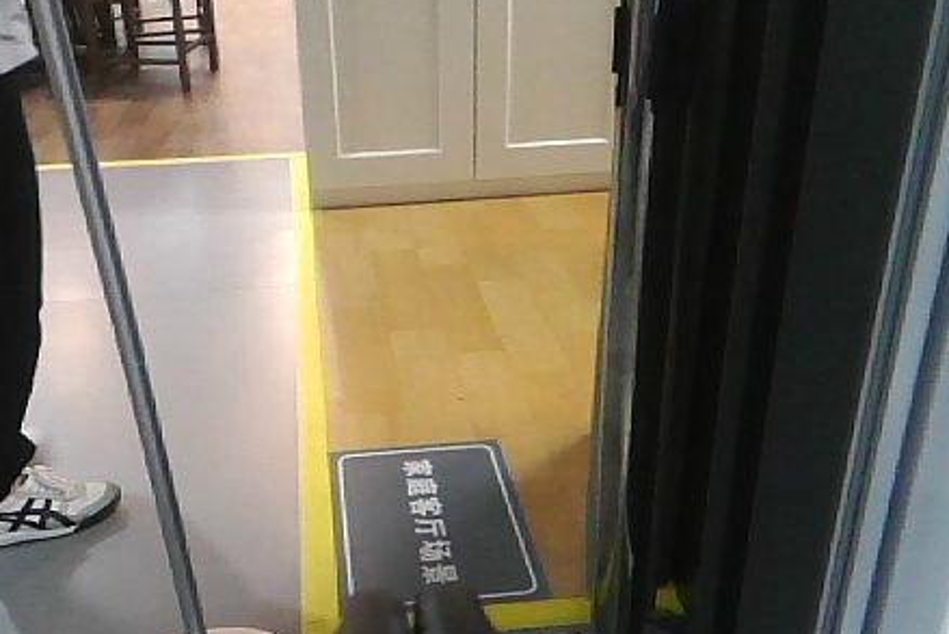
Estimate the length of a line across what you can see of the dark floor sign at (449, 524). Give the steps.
Real size ~ 29.7 cm
Endpoints: (341, 533), (522, 519)
Size in pixels = sqrt((522 - 341)**2 + (533 - 519)**2) = 182 px
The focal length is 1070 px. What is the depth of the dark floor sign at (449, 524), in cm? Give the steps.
Depth = focal length * real size / size in pixels = 1070 * 29.7 / 182 = 174.6 cm
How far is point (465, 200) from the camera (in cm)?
318.2
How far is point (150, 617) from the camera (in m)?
1.576
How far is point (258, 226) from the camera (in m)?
3.050
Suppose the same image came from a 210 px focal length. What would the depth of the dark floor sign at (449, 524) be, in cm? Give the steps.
Depth = focal length * real size / size in pixels = 210 * 29.7 / 182 = 34.3 cm
